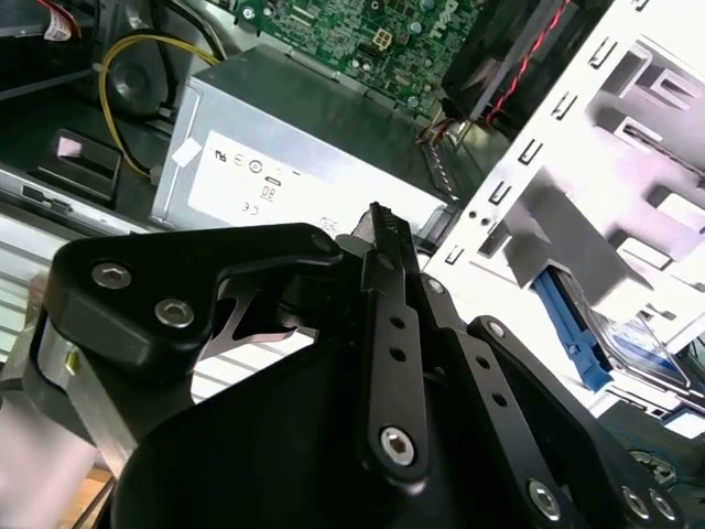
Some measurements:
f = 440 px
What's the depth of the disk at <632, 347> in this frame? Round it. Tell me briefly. I'd say 12 inches.
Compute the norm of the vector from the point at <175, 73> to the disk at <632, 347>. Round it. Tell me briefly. It comes to 16 inches.
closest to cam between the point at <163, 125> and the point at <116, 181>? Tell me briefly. The point at <116, 181> is the nearer one.
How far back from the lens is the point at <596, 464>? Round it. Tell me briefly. Close to 3 inches.
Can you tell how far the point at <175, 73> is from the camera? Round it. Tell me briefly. About 13 inches.
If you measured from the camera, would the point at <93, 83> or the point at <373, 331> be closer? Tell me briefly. Going with the point at <373, 331>.
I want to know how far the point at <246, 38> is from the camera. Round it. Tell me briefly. It's roughly 13 inches from the lens.
